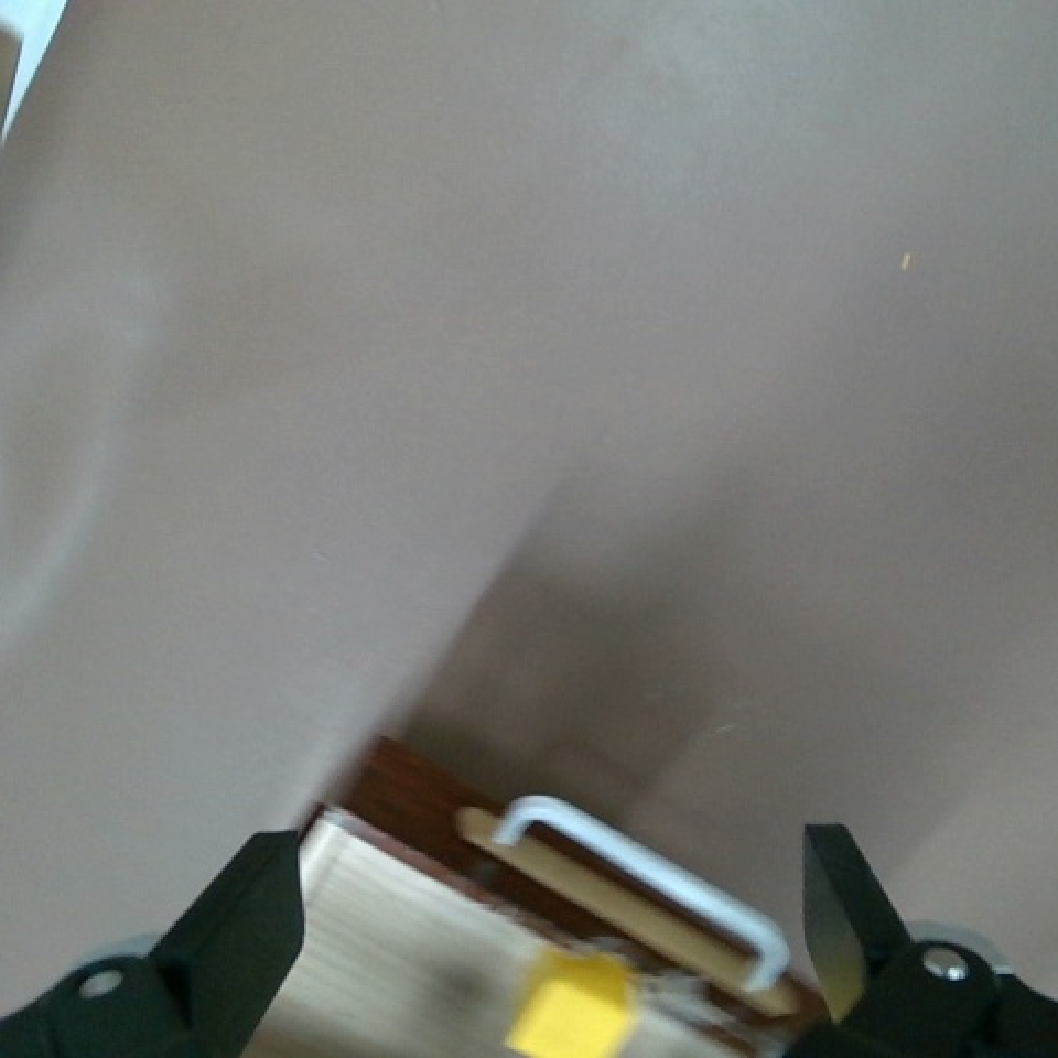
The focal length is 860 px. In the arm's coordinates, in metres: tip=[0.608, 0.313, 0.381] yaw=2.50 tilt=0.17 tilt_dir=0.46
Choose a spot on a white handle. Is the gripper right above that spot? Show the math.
White handle: pixel (554, 814)
Where the gripper would land: (634, 467)
Gap right in the image ≈ -0.035 m
Gap up in the image ≈ -0.152 m
Image right, in the arm's axes = (cos(yaw), sin(yaw)) = (cos(2.50), sin(2.50)) = (-0.801, 0.598)
Image up, in the arm's axes = (-sin(yaw), cos(yaw)) = (-0.598, -0.801)
Move = gap right × image right + gap up × image up = -0.035 × (-0.801, 0.598) + (-0.152) × (-0.598, -0.801) = (0.119, 0.101) m
New position = tip + move = (0.608, 0.313) + (0.119, 0.101) = (0.727, 0.414) m
Length of the move = √(0.119² + 0.101²) = 0.156 m
Lined up (within 0.02 m)? 0.156 ≥ 0.02, so no
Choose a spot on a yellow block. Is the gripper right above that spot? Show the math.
Yellow block: pixel (578, 1003)
Where the gripper would land: (634, 467)
Gap right in the image ≈ -0.022 m
Gap up in the image ≈ -0.248 m
Image right, in the arm's axes = (cos(yaw), sin(yaw)) = (cos(2.50), sin(2.50)) = (-0.801, 0.598)
Image up, in the arm's axes = (-sin(yaw), cos(yaw)) = (-0.598, -0.801)
Move = gap right × image right + gap up × image up = -0.022 × (-0.801, 0.598) + (-0.248) × (-0.598, -0.801) = (0.166, 0.185) m
New position = tip + move = (0.608, 0.313) + (0.166, 0.185) = (0.774, 0.498) m
Length of the move = √(0.166² + 0.185²) = 0.249 m
Lined up (within 0.02 m)? 0.249 ≥ 0.02, so no
